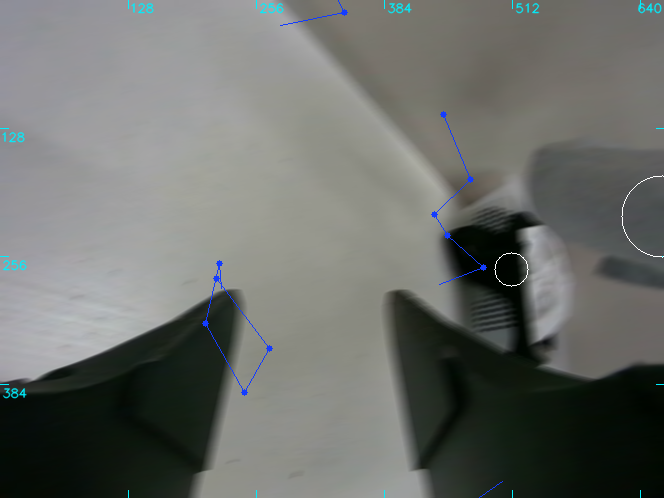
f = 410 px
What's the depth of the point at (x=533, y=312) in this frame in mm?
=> Around 766 mm.
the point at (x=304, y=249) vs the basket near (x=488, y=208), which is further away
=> The basket near (x=488, y=208).
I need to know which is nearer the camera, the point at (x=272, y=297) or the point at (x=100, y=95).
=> The point at (x=100, y=95).
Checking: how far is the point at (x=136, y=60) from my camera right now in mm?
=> Around 304 mm.
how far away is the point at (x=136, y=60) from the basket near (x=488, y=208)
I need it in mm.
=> Around 643 mm.
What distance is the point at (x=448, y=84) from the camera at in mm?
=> Around 587 mm.
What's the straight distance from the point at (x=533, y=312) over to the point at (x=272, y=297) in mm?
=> Around 605 mm.
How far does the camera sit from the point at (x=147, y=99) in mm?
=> Around 305 mm.
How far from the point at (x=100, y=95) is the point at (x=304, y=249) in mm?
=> Around 217 mm.
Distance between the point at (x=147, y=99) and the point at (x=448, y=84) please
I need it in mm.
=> Around 443 mm.
